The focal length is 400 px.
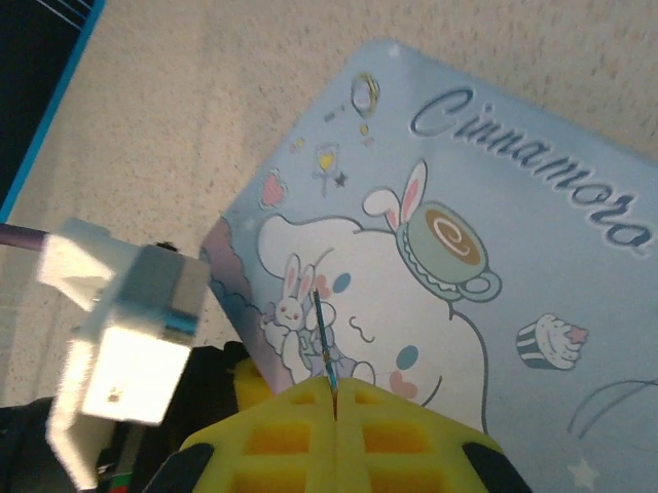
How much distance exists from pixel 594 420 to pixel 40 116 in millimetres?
769

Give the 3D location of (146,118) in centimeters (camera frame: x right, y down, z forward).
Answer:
(-19.0, -13.6, 41.2)

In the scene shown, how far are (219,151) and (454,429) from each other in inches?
12.03

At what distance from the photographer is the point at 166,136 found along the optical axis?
1.249 feet

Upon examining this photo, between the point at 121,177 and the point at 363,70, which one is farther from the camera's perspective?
the point at 121,177

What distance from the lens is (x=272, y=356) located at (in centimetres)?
15.0

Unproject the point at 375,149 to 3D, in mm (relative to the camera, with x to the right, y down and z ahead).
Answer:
(17, -38, 150)

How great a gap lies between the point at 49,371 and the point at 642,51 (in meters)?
0.496

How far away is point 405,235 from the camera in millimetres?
134

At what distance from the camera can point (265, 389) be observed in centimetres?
16.9

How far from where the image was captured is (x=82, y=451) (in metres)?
0.126

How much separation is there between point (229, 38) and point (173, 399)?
1.098ft

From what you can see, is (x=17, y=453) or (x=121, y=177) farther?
(x=121, y=177)

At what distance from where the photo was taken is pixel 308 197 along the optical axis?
0.530 ft

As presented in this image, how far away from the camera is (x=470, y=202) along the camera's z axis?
0.411 ft

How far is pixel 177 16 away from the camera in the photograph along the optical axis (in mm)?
440

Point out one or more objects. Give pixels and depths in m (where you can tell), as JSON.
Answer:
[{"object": "key", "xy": [323, 340]}, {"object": "white block", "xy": [134, 340], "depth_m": 0.108}]

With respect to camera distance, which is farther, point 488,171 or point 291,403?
point 488,171
